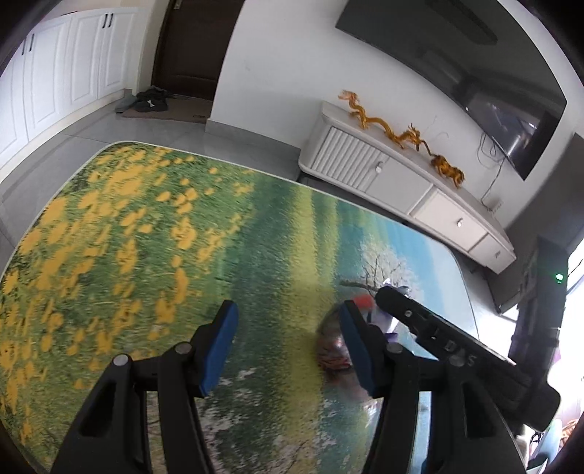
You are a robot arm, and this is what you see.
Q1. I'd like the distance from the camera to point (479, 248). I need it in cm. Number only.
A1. 111.7

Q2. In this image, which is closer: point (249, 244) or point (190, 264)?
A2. point (190, 264)

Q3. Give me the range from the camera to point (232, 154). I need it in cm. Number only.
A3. 111.6

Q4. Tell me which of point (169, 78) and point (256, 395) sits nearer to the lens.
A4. point (256, 395)

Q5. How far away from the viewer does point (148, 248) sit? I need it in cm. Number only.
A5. 15.9

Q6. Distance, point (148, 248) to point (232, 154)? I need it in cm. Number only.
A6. 109.4

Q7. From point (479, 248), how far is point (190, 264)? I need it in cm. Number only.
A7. 167.5

